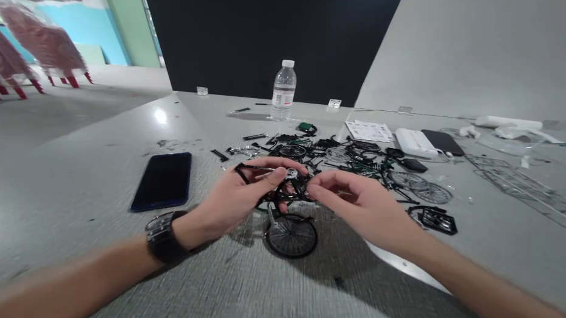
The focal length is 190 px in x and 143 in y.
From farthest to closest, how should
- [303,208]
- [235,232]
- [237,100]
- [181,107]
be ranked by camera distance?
[237,100], [181,107], [303,208], [235,232]

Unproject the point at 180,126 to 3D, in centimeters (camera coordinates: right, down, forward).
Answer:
(-28.4, -11.9, 50.0)

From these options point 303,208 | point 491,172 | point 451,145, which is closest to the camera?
point 303,208

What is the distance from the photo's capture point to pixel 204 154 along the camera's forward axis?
399mm

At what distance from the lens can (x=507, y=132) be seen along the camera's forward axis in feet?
2.129

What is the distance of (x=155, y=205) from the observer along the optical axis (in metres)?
0.281

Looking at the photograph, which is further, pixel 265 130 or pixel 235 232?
pixel 265 130

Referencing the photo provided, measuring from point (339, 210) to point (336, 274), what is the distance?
0.101m

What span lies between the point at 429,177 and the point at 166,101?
0.854 meters

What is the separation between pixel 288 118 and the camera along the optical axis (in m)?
0.602

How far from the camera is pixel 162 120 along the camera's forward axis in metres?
0.524

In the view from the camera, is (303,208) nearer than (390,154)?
Yes

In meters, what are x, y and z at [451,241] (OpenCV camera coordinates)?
(0.233, 0.149, 0.296)

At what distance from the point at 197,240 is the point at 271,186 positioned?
10.1cm

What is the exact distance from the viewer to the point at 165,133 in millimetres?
458

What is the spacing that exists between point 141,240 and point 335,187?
0.226 metres

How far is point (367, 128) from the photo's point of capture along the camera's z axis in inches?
23.56

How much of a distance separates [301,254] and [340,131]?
1.382ft

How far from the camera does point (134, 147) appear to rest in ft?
1.312

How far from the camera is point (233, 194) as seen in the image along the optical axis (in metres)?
0.205

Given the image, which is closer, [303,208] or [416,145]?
[303,208]

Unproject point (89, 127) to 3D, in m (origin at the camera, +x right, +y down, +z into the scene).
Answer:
(-0.516, -0.109, 0.469)

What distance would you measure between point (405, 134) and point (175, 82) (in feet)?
2.920
